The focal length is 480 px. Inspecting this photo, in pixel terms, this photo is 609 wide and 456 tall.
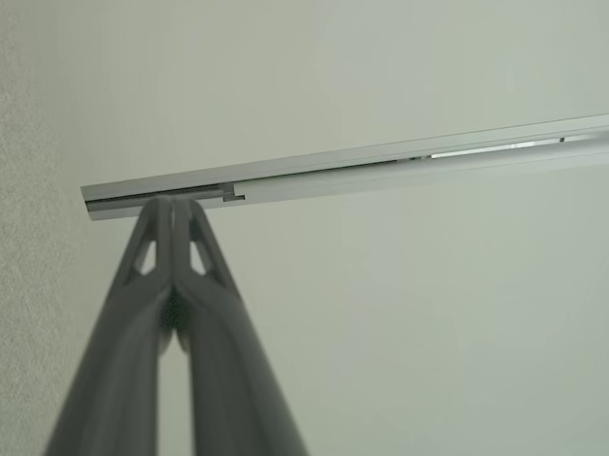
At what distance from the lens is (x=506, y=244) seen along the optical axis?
86.3 centimetres

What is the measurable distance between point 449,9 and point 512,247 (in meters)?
0.41

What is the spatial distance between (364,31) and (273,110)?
15.9 cm

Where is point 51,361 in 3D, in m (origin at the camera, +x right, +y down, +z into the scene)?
(-0.164, 0.090, 0.292)

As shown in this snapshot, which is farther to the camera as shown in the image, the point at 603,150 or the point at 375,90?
the point at 603,150

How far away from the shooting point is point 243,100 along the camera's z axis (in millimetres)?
670

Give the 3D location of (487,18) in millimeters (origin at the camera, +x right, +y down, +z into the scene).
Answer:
(237, -278, 669)

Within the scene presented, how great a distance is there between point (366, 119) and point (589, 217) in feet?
1.30

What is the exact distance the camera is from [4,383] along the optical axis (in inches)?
9.24

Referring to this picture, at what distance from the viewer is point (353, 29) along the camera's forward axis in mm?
646

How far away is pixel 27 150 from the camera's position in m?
0.29

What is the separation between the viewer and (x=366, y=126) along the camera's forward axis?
2.368 feet

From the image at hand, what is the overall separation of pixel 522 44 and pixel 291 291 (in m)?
0.50

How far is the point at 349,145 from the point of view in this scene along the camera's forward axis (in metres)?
0.73

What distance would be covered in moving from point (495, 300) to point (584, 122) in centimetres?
32.1

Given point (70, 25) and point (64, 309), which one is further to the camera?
point (70, 25)

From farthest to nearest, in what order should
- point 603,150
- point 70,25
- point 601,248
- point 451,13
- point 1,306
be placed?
point 601,248
point 603,150
point 451,13
point 70,25
point 1,306

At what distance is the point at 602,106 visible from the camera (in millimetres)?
758

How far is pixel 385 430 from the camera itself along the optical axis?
1.05 meters

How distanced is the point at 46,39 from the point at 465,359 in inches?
35.46

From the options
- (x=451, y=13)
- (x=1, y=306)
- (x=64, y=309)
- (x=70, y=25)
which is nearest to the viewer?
(x=1, y=306)

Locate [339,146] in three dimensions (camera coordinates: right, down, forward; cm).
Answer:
(5.0, -12.4, 73.1)
